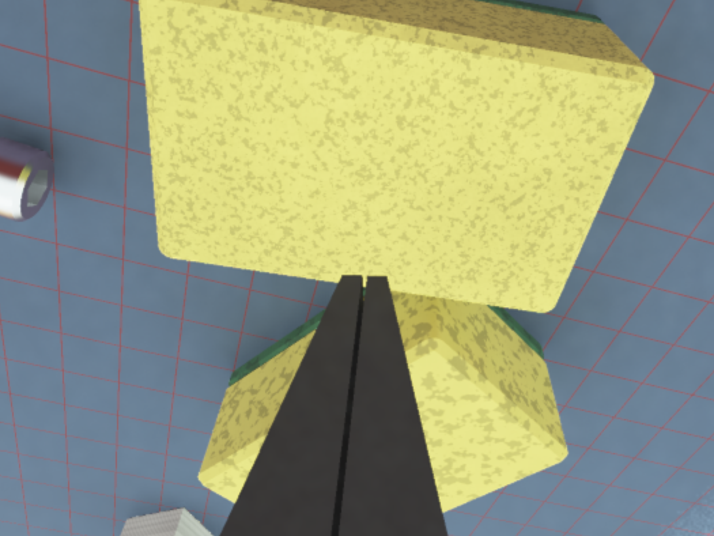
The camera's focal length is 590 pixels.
What's the z-distance of the surface at (56, 229) from the camera?
A. 9.9cm
B. 16.8cm
B. 16.8cm

what depth is the sponge at (378, 127) at
A. 10.2cm
B. 17.9cm
A. 10.2cm

How far does the surface at (65, 518) lie from the point of view of this shot?
A. 119.6cm
B. 26.6cm
C. 12.5cm
D. 56.4cm
B. 26.6cm

Measured from the camera, is the surface at (410, 317) farther than the surface at (703, 449)?
A. Yes
B. No
B. No

How long would a straight line from the sponge at (378, 127) to the surface at (703, 449) be?
A. 18.4cm
B. 5.6cm
C. 12.4cm
D. 8.4cm
A. 18.4cm

When you look at this photo, can you tell me which of the two, the surface at (535, 64) or the surface at (216, 460), is positioned farther away from the camera that took it?
A. the surface at (216, 460)
B. the surface at (535, 64)
A. the surface at (216, 460)

In this picture, how far from the camera is the surface at (624, 256)?
A. 15.8cm
B. 4.2cm
C. 8.2cm
A. 15.8cm

